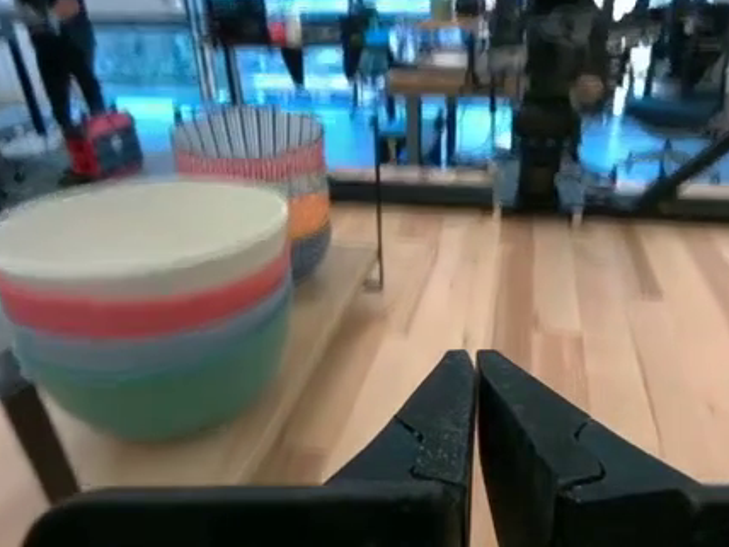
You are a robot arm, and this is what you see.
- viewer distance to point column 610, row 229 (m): 0.707
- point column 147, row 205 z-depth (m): 0.379
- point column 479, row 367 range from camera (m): 0.096
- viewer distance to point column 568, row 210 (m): 0.741
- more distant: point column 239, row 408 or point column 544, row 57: point column 544, row 57
